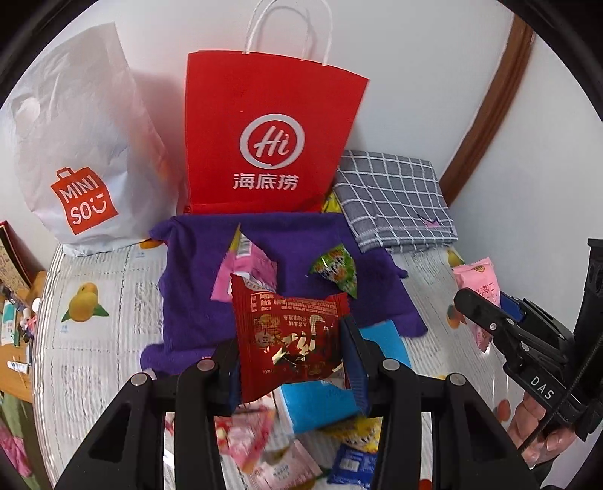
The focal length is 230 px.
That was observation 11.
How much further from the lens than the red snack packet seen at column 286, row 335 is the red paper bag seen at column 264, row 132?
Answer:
16.2 cm
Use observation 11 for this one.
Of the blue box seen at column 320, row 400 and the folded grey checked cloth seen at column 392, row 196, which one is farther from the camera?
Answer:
the folded grey checked cloth
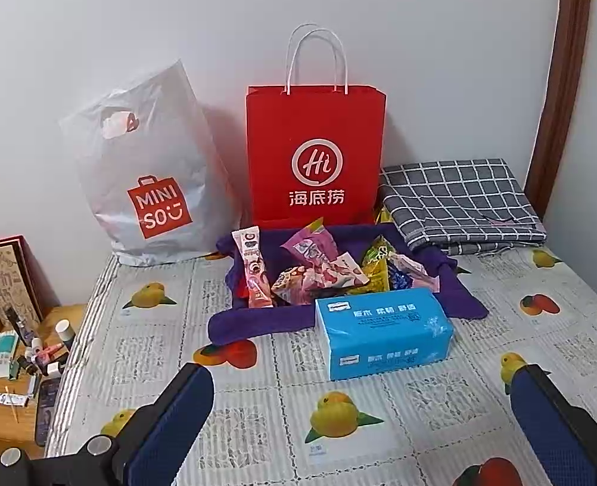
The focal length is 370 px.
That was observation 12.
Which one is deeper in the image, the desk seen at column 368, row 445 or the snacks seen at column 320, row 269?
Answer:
the snacks
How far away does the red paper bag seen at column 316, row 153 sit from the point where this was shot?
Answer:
59.2 cm
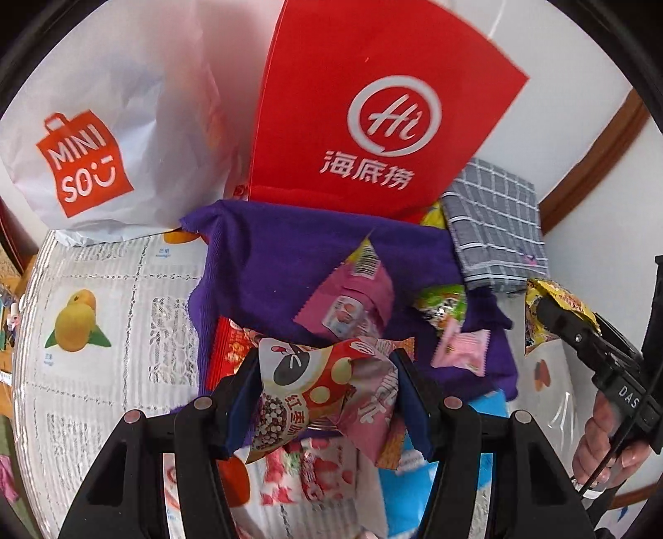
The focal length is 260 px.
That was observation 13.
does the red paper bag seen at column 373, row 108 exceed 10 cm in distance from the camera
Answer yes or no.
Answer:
yes
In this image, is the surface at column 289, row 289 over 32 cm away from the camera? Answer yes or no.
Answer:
no
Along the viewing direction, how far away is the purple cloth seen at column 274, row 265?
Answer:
24.6 cm
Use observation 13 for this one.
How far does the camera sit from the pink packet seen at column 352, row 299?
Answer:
17.2 cm
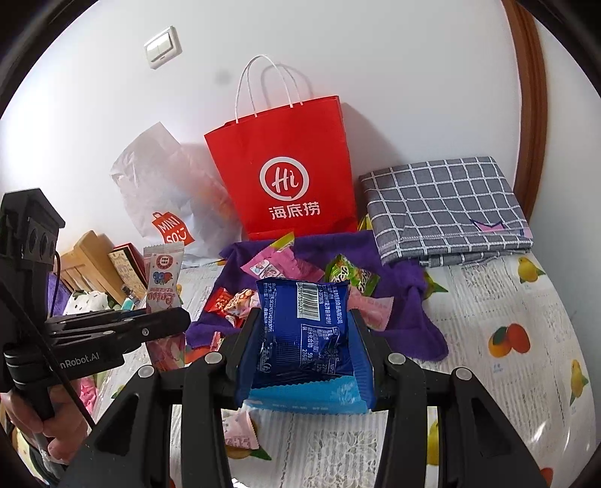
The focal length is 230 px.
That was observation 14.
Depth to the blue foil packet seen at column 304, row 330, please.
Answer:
10.8 cm
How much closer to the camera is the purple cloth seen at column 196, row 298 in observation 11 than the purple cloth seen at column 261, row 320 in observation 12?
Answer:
19.7 cm
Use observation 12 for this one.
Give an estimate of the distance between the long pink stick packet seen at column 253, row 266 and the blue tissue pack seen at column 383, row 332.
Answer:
19.6 cm
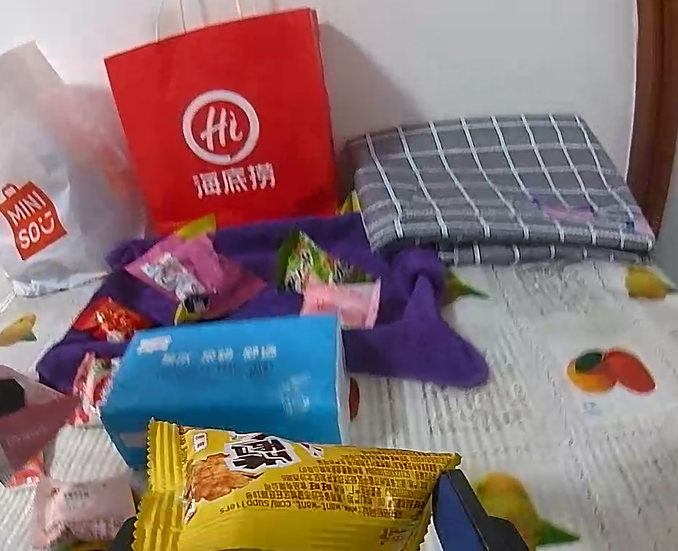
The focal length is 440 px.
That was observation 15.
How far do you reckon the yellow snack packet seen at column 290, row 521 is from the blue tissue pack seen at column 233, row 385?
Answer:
17.1 cm
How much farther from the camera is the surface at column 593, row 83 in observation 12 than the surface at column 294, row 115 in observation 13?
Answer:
39.5 cm
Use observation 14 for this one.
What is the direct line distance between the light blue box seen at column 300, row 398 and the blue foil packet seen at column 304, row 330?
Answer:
14.3 cm
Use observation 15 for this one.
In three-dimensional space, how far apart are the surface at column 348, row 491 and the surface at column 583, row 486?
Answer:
20.9 cm
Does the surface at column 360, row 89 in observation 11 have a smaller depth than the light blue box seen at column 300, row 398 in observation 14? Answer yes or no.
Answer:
no
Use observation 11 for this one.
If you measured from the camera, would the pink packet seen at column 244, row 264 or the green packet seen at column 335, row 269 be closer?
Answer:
the pink packet
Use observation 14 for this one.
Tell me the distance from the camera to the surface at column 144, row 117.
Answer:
39.2 cm
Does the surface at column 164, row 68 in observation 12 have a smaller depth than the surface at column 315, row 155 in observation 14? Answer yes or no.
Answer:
no
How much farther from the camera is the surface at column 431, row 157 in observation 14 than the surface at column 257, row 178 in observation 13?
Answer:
19.6 cm
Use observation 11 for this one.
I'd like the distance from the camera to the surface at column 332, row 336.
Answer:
10.7 cm
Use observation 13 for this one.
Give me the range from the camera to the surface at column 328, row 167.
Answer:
22.4 cm
